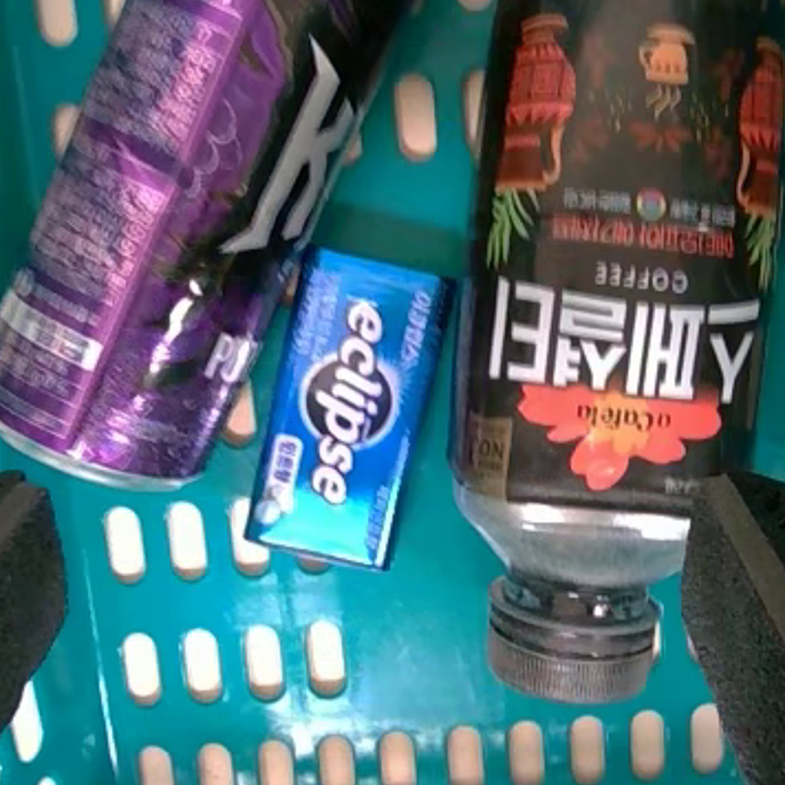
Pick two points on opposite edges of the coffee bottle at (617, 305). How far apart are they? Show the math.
True span: about 6.2 cm
Edges: (460, 289), (761, 321)
Span in pixels = sqrt((761 - 460)^2 + (321 - 289)^2) = 303 px
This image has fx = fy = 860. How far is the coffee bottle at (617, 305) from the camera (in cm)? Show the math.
Distance from the camera = focal length * true span / span in pixels = 860 * 6.2 / 303 = 17.6 cm
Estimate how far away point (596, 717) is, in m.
0.249
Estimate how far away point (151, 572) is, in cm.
24.3
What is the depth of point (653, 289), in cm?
16.7
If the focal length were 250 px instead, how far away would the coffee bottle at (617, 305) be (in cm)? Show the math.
Distance from the camera = focal length * true span / span in pixels = 250 * 6.2 / 303 = 5.1 cm
